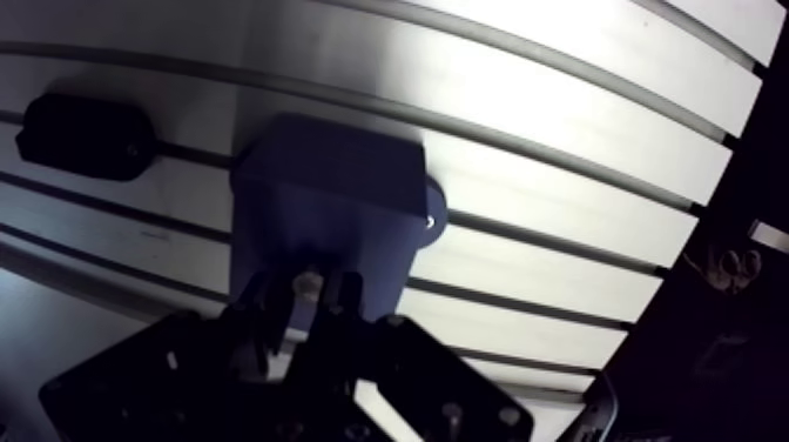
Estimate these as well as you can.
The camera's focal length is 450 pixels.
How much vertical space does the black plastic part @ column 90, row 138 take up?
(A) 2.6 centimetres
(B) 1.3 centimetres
(A)
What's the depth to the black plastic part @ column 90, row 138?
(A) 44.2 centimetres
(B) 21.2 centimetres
(B)
